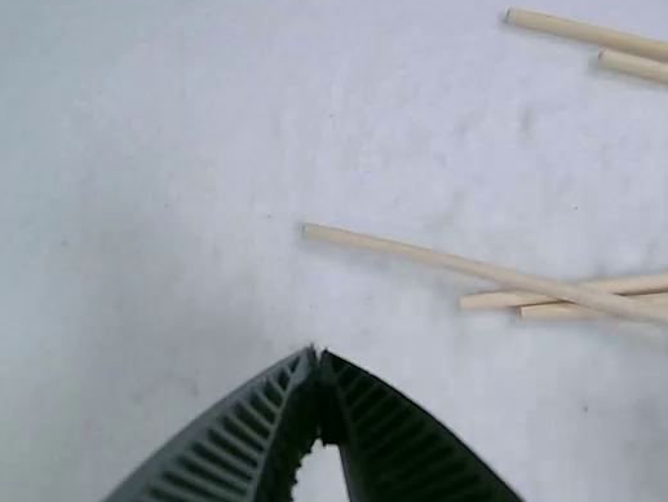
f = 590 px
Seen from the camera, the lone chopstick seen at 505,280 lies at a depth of 6.9 in.
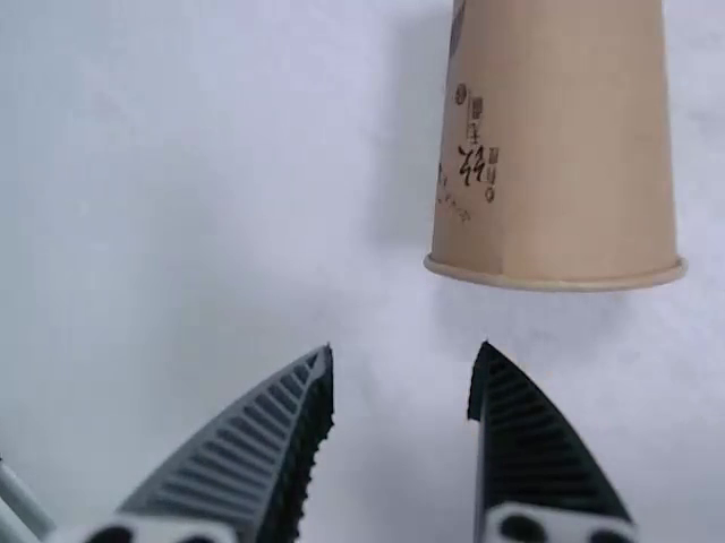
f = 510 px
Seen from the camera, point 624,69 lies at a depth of 4.9 in.
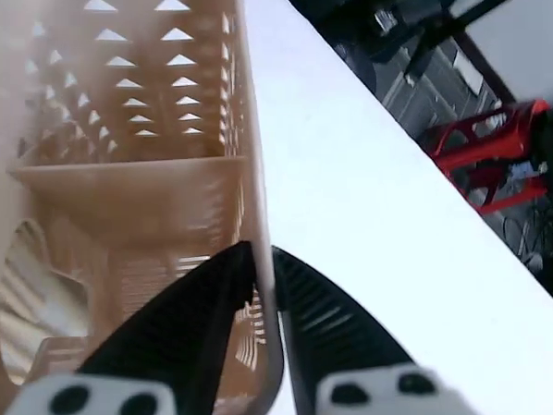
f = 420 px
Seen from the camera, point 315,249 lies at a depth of 13.3 in.
